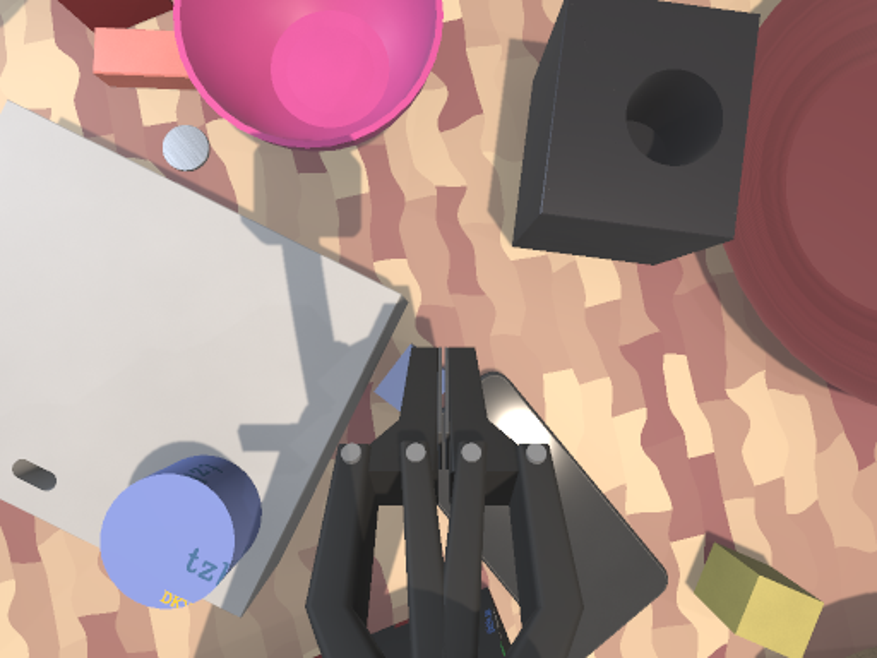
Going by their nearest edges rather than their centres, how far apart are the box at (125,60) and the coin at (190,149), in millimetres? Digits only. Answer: 20
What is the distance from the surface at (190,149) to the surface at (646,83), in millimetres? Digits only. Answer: 226
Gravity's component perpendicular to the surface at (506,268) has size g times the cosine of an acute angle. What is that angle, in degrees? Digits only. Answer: 0
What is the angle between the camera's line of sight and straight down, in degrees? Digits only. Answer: 1
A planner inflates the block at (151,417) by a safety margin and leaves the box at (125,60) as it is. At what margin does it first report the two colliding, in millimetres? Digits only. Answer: 33
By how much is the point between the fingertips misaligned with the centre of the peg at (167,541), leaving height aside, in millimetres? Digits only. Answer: 121
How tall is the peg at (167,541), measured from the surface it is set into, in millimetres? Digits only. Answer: 25
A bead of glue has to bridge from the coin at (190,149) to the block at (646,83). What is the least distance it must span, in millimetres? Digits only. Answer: 169
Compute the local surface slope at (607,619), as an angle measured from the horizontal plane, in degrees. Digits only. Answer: 0
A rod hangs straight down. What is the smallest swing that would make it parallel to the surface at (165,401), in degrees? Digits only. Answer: 90
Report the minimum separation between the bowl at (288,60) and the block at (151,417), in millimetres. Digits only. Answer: 33
